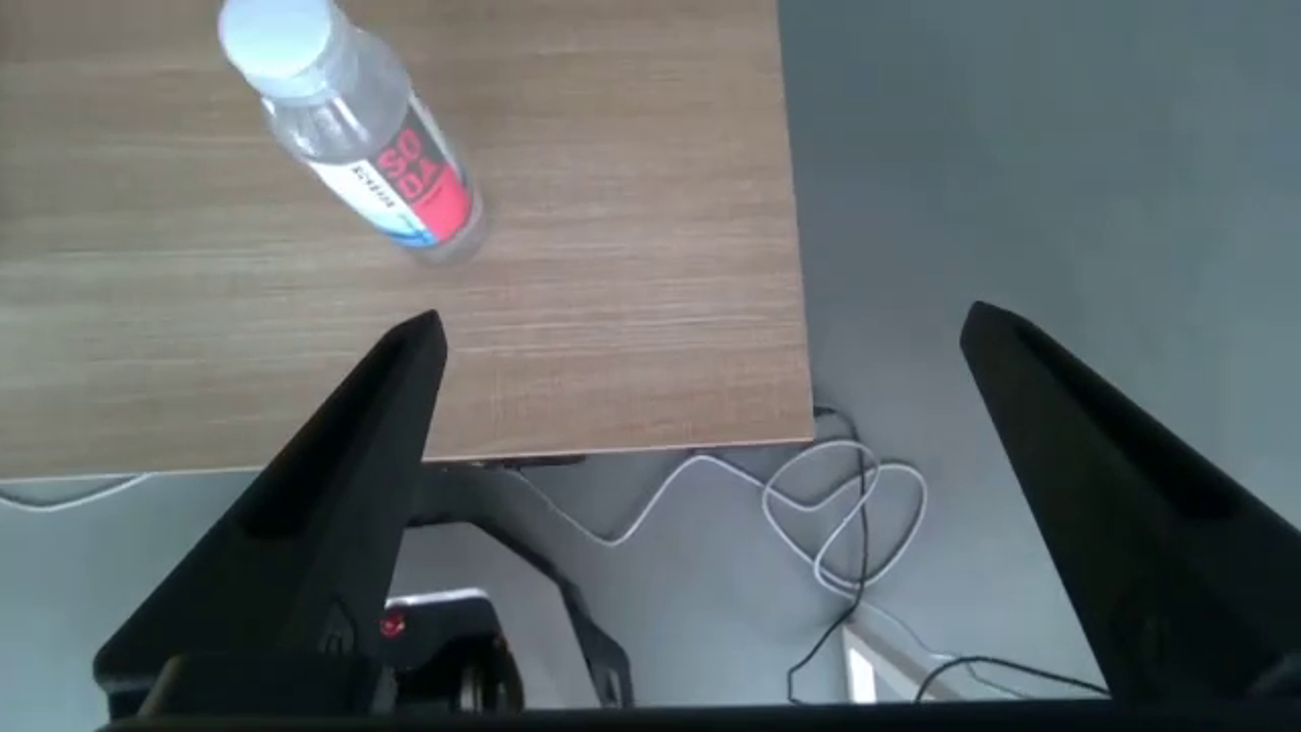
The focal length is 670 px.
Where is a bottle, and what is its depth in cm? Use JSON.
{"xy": [350, 120], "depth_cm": 24.3}
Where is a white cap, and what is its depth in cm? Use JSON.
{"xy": [287, 37], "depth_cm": 21.4}
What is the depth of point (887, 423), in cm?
116.9
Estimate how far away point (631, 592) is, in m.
1.125
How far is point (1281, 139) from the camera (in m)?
1.243
